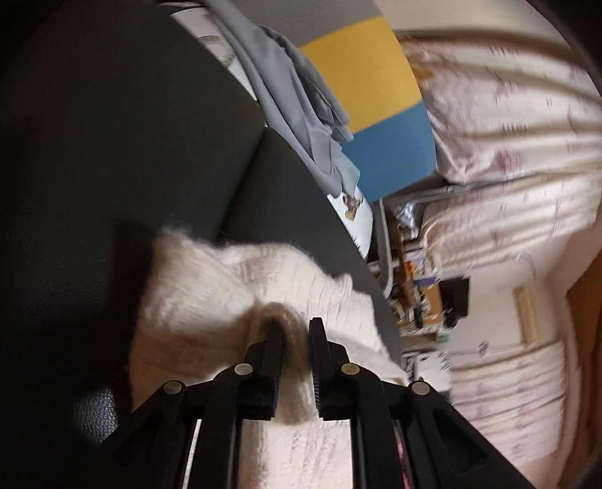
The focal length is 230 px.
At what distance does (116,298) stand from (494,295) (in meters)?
3.397

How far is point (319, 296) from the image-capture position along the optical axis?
17.7 centimetres

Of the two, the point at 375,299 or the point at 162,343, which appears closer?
the point at 162,343

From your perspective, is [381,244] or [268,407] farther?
[381,244]

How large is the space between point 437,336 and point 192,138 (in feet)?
10.765

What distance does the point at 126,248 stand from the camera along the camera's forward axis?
0.306ft

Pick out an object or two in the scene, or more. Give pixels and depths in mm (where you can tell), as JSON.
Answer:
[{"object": "grey garment", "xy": [293, 101], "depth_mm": 463}, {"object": "black leather-look counter", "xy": [94, 169]}, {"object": "cream knit sweater", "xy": [226, 300], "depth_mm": 115}, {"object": "white printed cloth", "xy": [353, 210], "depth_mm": 767}]

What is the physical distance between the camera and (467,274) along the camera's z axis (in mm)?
1940

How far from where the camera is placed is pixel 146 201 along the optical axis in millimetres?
108

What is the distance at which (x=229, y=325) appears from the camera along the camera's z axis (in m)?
0.112

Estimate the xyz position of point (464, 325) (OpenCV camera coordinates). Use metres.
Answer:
(2.293, 0.879, 2.446)

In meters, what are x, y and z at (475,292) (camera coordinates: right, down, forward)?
(2.175, 0.382, 2.166)

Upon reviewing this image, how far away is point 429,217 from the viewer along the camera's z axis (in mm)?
1227

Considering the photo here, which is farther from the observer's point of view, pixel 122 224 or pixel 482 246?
pixel 482 246

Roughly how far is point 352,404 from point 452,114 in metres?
1.163

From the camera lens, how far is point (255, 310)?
0.123 meters

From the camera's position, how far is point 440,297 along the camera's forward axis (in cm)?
223.5

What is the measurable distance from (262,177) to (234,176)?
42 mm
